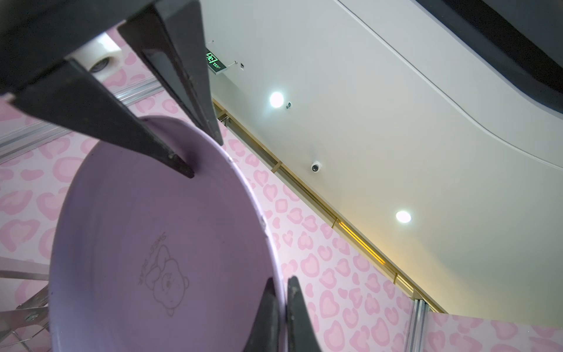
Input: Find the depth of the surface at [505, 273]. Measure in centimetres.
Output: About 165.1 cm.
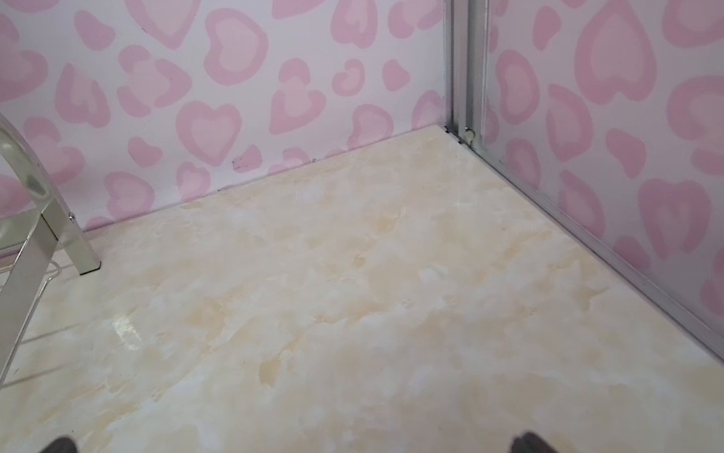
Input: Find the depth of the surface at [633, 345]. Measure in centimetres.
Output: About 28.1 cm.
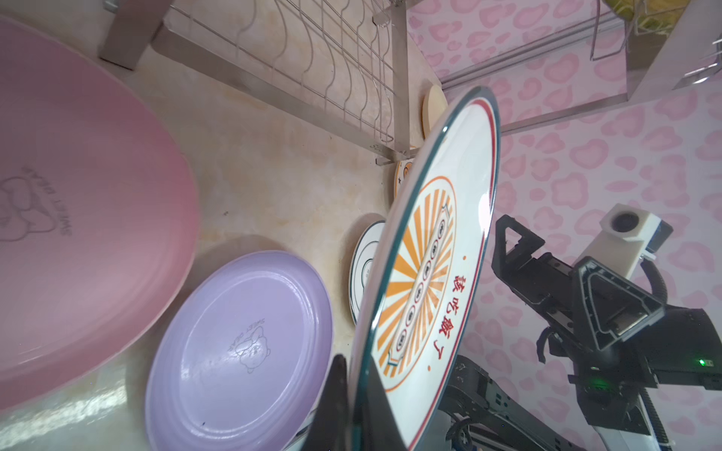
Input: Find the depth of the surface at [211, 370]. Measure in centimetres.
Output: About 23.6 cm.
